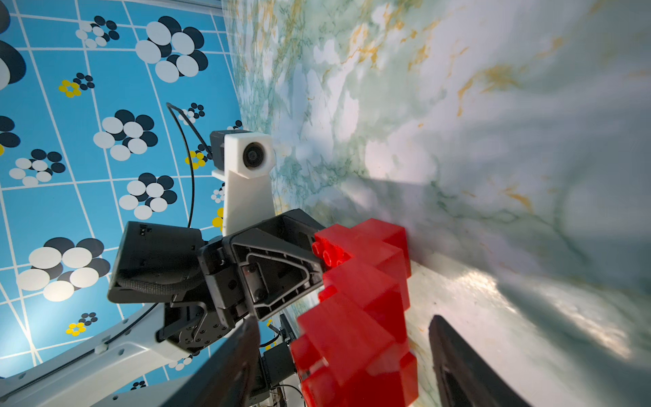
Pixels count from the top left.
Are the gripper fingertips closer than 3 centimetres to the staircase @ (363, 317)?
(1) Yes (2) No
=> (1) Yes
